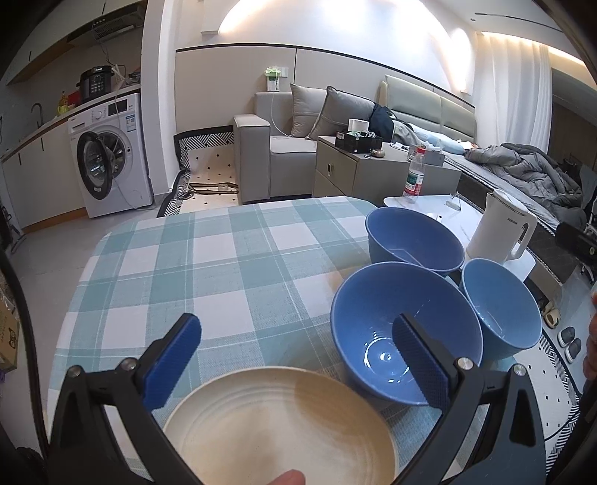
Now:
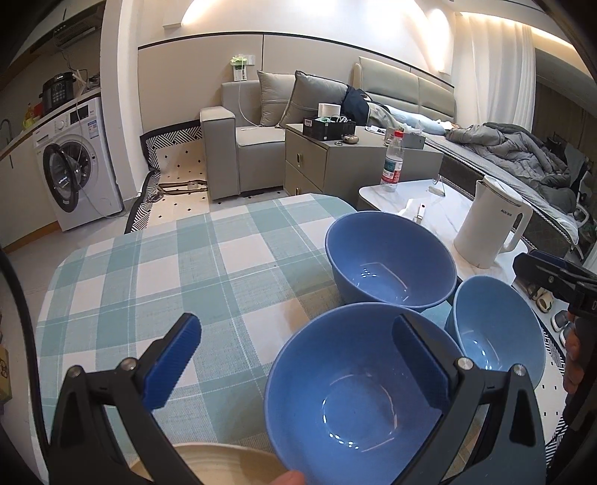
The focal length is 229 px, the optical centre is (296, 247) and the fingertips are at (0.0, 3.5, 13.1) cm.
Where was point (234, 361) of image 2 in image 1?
[287, 314]
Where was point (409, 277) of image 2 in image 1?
[428, 262]
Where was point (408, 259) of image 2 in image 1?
[427, 248]
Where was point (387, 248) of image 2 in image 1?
[411, 238]
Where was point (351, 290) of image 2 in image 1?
[385, 255]
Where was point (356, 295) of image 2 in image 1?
[390, 259]
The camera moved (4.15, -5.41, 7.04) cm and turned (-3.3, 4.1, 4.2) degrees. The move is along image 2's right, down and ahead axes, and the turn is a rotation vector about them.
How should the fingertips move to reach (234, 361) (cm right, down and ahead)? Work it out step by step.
Match in image 1: (287, 314)
Lens distortion: too large to triangulate
Depth by eye ≈ 22.5 cm
Right of the camera ≈ -6.9 cm
Down from the camera ≈ 12.6 cm
From the fingertips = (right, down, depth) - fingertips = (-6.9, 12.6, 22.5) - (0.0, 3.5, 13.1) = (-6.9, 9.1, 9.4) cm
Is that point where the fingertips would close? no
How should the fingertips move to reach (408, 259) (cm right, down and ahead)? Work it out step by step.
Match in image 1: (427, 248)
Lens distortion: too large to triangulate
Depth by eye ≈ 30.4 cm
Right of the camera ≈ 16.1 cm
Down from the camera ≈ 1.7 cm
From the fingertips = (right, down, depth) - fingertips = (16.1, 1.7, 30.4) - (0.0, 3.5, 13.1) = (16.1, -1.8, 17.3) cm
Is that point where the fingertips would close? no
